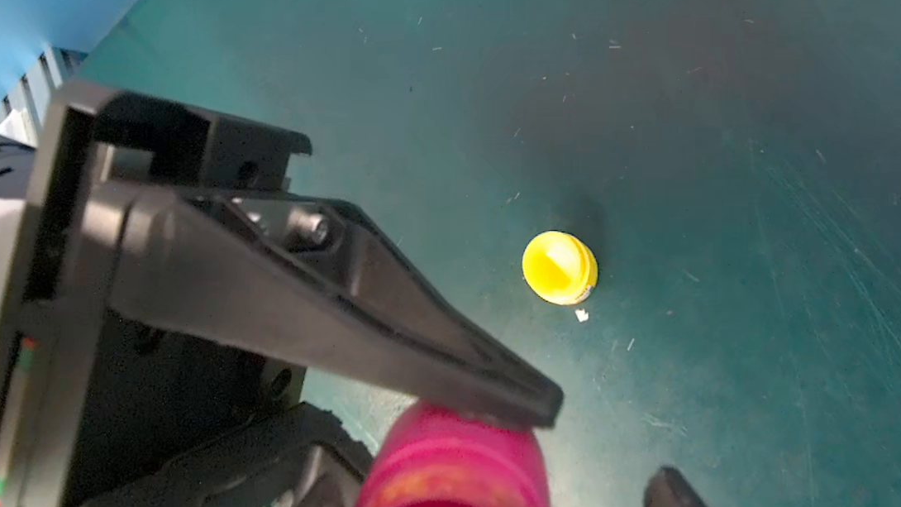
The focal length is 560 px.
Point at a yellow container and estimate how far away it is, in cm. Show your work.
Pixel: (558, 261)
Edges: (526, 246), (591, 289)
Apparent size = sqrt((591 - 526)^2 + (289 - 246)^2) = 78 px
True size ≈ 3.8 cm
Distance = focal length * true size / apparent size = 560 * 3.8 / 78 = 27.3 cm
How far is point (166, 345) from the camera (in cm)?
11.7
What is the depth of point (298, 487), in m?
0.135
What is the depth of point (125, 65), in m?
0.523
